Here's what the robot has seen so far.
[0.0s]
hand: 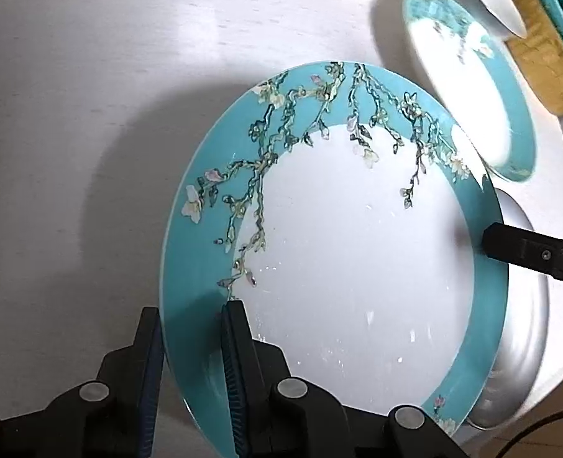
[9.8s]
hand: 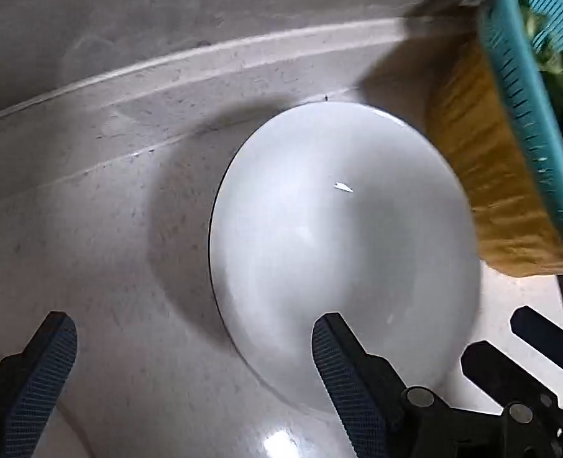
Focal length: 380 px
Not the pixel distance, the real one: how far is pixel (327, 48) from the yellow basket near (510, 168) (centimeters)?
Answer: 15.6 cm
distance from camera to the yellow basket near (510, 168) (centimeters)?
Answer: 24.5 cm
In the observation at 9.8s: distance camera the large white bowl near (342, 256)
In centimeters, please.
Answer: 27.1 cm
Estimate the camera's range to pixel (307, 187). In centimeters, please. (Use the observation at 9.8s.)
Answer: 25.9 cm
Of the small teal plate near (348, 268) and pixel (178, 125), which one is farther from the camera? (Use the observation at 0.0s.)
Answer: pixel (178, 125)
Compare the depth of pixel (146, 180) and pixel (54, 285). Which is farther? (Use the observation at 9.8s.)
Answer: pixel (146, 180)
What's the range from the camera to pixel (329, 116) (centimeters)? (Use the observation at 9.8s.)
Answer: 23.0 cm
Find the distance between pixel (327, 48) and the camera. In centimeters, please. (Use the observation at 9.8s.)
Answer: 24.2 cm
